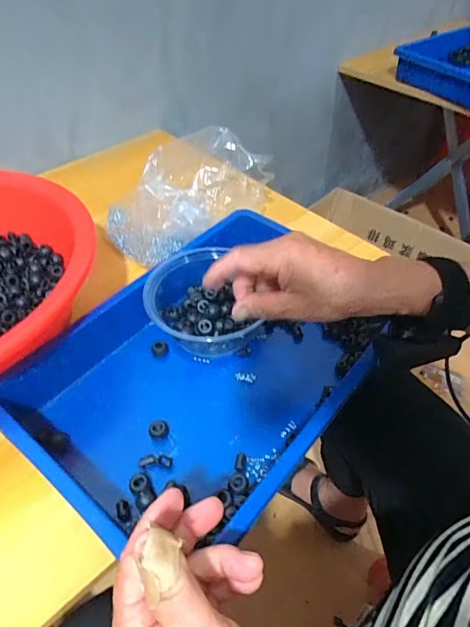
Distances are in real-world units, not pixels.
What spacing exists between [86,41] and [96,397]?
64.5 cm

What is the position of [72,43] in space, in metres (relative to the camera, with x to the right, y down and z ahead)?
(-0.276, -0.458, 0.728)

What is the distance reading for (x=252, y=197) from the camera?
0.615 metres

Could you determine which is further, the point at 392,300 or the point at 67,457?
the point at 67,457

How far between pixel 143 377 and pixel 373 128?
1188 mm

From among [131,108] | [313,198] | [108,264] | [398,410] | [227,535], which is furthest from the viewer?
[313,198]

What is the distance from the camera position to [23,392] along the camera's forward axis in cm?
38.8

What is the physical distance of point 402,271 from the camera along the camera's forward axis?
31.9 cm

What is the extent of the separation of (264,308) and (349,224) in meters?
0.970

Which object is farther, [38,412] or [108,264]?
[108,264]

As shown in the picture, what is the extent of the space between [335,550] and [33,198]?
76.8 centimetres

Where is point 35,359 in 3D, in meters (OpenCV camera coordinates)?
(-0.186, 0.043, 0.391)

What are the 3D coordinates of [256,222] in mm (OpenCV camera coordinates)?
(26, -113, 527)

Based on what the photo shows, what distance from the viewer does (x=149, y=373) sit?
459 millimetres

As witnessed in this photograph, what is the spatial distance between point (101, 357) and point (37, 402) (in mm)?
76

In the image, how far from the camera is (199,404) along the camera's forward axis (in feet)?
1.491

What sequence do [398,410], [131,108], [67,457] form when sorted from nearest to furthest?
1. [67,457]
2. [398,410]
3. [131,108]

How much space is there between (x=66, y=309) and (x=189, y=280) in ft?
0.493

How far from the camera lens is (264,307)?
335mm

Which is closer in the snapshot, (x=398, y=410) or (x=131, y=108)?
(x=398, y=410)

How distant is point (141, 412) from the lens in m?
0.441

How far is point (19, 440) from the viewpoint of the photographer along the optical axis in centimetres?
32.8

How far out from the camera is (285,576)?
0.745 m
